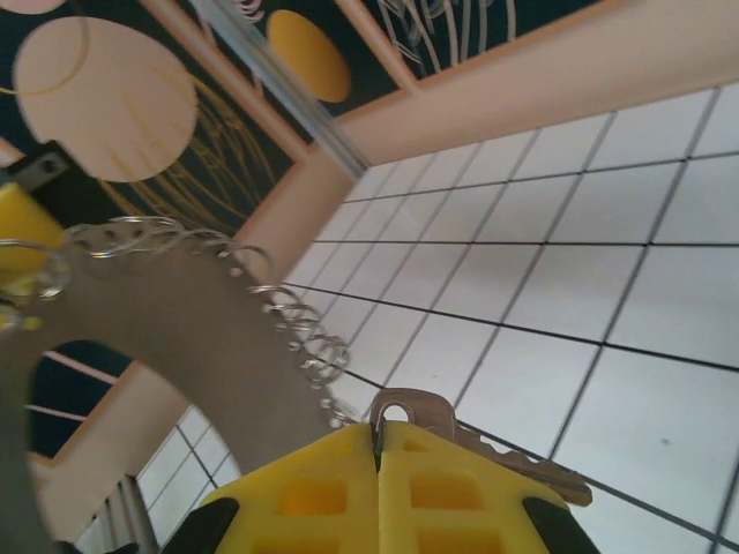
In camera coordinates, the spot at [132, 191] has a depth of 29.6 in.
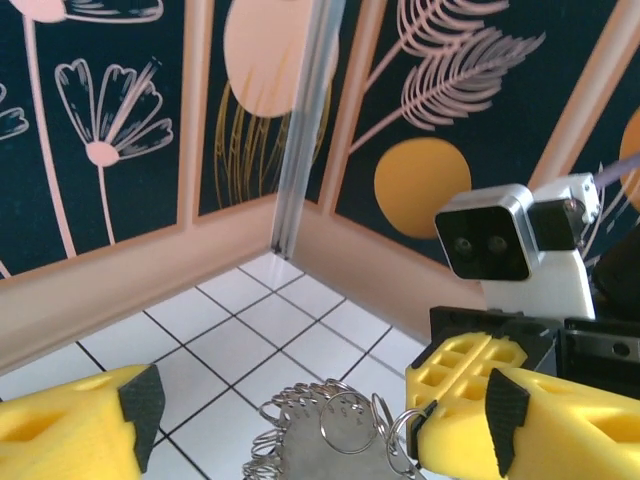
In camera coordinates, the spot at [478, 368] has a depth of 6.5 in.
